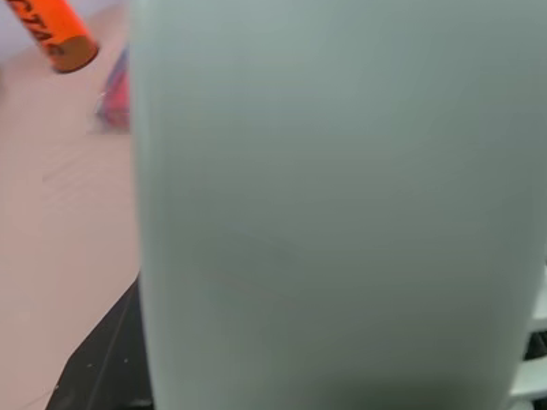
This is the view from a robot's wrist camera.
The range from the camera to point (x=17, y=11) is 17 in.
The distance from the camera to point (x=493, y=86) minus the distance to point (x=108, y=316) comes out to -1 in.
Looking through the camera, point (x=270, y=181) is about 2 in away.
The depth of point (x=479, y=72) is 2 in.
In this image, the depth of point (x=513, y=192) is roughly 2 in.
